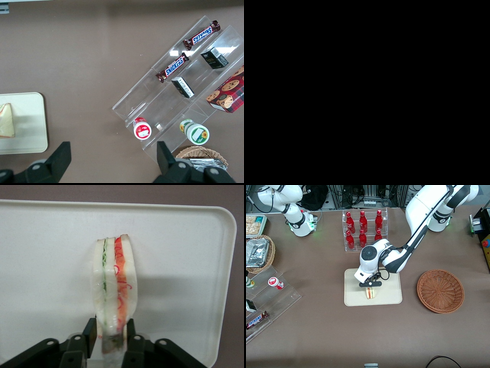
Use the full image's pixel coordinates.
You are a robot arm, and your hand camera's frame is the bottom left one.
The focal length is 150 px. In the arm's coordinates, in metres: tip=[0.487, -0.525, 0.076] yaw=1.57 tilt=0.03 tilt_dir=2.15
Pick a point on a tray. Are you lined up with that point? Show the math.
Tray: at (183, 253)
Going straight down, the gripper lands at: (112, 325)
Error right in the image ≈ 0.105 m
Error up in the image ≈ 0.078 m
Image right, in the arm's axes = (cos(yaw), sin(yaw)) = (cos(1.57), sin(1.57)) = (0.001, 1.000)
Image up, in the arm's axes = (-sin(yaw), cos(yaw)) = (-1.000, 0.001)
Move = error right × image right + error up × image up = 0.105 × (0.001, 1.000) + 0.078 × (-1.000, 0.001) = (-0.078, 0.105) m
New position = tip + move = (0.487, -0.525) + (-0.078, 0.105) = (0.409, -0.420) m
Length of the move = √((-0.078)² + 0.105²) = 0.131 m
Lined up (within 0.02 m)? 0.131 ≥ 0.02, so no
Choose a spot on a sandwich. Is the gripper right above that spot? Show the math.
Sandwich: at (115, 288)
Going straight down, the gripper lands at: (112, 325)
Error right in the image ≈ 0.005 m
Error up in the image ≈ 0.043 m
Image right, in the arm's axes = (cos(yaw), sin(yaw)) = (cos(1.57), sin(1.57)) = (0.001, 1.000)
Image up, in the arm's axes = (-sin(yaw), cos(yaw)) = (-1.000, 0.001)
Move = error right × image right + error up × image up = 0.005 × (0.001, 1.000) + 0.043 × (-1.000, 0.001) = (-0.043, 0.005) m
New position = tip + move = (0.487, -0.525) + (-0.043, 0.005) = (0.444, -0.520) m
Length of the move = √((-0.043)² + 0.005²) = 0.043 m
Lined up (within 0.02 m)? 0.043 ≥ 0.02, so no
